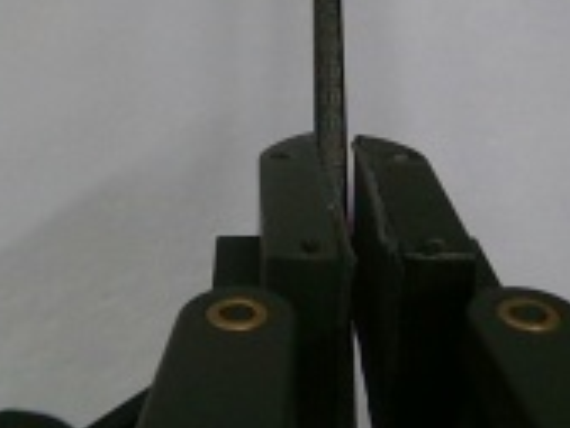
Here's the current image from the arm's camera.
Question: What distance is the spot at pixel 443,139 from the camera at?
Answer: Roughly 14.6 centimetres

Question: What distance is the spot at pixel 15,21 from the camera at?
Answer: Roughly 14.2 centimetres

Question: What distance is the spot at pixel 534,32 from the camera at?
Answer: Roughly 15.8 centimetres

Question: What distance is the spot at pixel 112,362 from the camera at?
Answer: Roughly 12.4 centimetres

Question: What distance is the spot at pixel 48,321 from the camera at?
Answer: Roughly 12.4 centimetres

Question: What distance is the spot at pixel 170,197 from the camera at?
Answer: Roughly 13.4 centimetres

